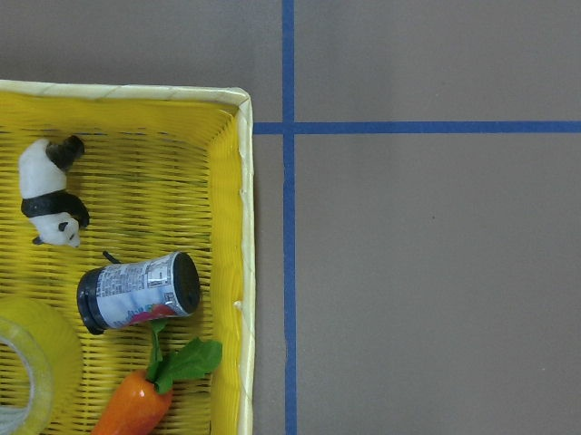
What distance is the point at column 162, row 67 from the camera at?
34.5 centimetres.
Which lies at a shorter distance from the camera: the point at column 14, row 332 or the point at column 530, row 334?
The point at column 14, row 332.
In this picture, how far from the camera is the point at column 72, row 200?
31.6 centimetres.
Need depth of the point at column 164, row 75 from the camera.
34.5 centimetres.
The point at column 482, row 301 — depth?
35.9 centimetres.
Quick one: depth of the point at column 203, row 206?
34.1 centimetres.
